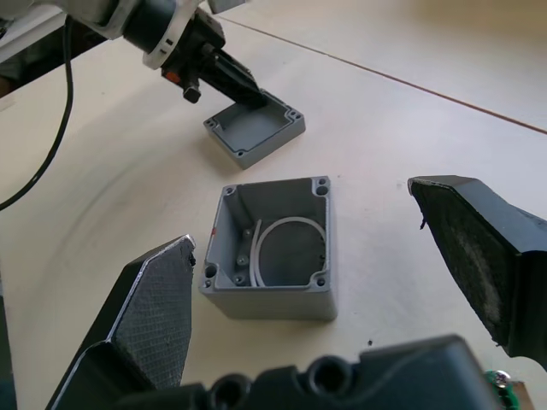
Prompt: What's the distance from my viewpoint to the surface at (x=79, y=190)? I need it in cm.
Response: 34 centimetres

Prompt: What is the distance between the camera and the surface at (x=161, y=13)? I need it in cm.
Response: 26 centimetres

Prompt: Is the surface at (x=193, y=31) in excess of 10 centimetres from the lens? Reply YES or NO.
Response: YES

Prompt: Of the surface at (x=144, y=333) and the surface at (x=154, y=48), which one is farther from the camera?
Response: The surface at (x=154, y=48)

Prompt: how far apart the surface at (x=193, y=31) and the surface at (x=79, y=190)
I need it in cm.
Response: 20 centimetres

Prompt: Need to know the nearer one: the surface at (x=280, y=172) or the surface at (x=274, y=373).
Response: The surface at (x=274, y=373)

Prompt: What's the spatial distance between the surface at (x=144, y=333) and the surface at (x=274, y=373)? I need it in cm.
Response: 3 centimetres

